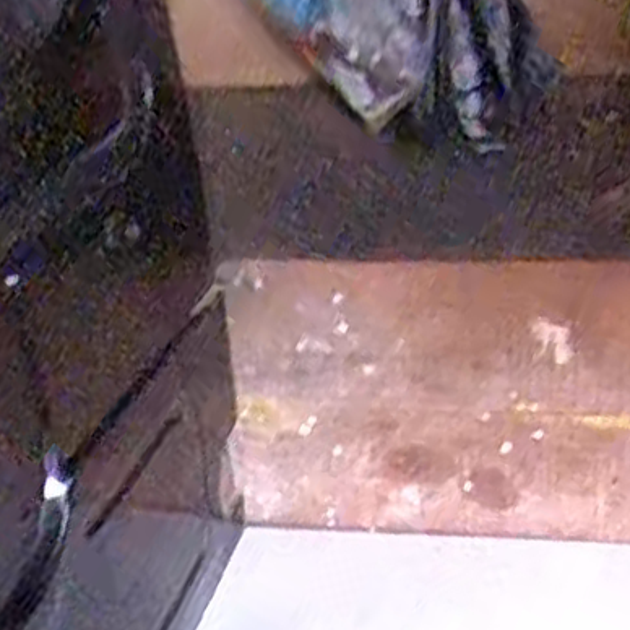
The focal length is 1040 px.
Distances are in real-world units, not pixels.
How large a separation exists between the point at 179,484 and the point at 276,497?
0.12 m

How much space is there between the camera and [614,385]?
1.07 metres

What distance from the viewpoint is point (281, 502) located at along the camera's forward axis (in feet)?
4.05

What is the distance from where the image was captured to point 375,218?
112.2 cm

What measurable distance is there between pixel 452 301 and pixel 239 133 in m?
0.28

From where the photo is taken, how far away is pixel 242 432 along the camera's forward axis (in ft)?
3.98

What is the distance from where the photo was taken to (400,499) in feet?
3.94

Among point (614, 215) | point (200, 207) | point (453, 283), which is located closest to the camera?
point (614, 215)

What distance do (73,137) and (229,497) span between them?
44.9 centimetres

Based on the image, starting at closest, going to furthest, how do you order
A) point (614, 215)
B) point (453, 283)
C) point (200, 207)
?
point (614, 215), point (453, 283), point (200, 207)

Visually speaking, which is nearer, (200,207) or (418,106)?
(418,106)

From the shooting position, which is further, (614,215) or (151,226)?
(151,226)

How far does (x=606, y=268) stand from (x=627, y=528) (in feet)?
1.08

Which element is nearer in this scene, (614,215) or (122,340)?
(614,215)

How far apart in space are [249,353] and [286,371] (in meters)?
0.05

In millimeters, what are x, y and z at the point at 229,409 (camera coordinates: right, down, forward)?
(-97, 109, 1199)

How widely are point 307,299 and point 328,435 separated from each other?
0.549ft

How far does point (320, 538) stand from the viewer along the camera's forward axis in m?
1.24

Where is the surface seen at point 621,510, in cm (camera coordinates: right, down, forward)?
(34.3, 21.9, 113.4)

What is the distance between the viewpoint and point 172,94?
109.3 cm

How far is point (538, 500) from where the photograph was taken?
115.1 cm

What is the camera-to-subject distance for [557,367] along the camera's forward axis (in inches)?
42.21

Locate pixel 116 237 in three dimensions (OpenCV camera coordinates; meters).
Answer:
(-0.213, -0.082, 1.145)
